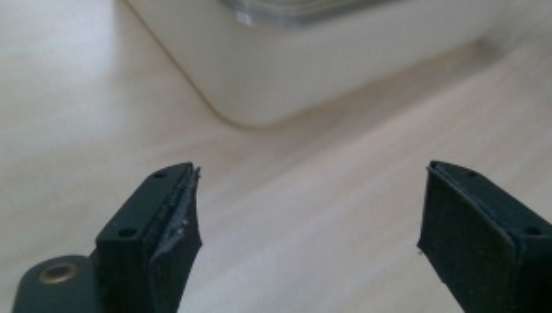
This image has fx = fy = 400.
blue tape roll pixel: Not in the image
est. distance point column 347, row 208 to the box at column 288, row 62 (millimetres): 85
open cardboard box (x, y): Not in view
